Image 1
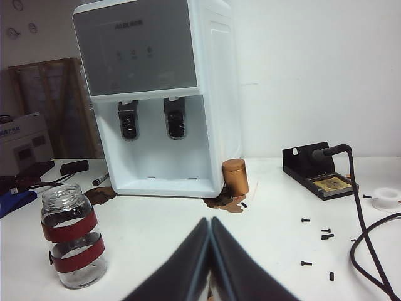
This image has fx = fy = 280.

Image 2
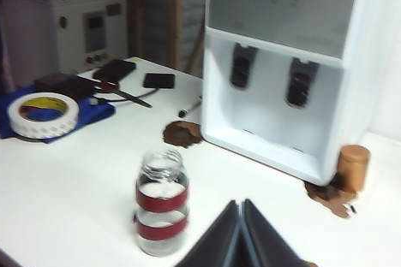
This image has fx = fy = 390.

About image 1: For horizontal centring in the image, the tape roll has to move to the left.
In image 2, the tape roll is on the left.
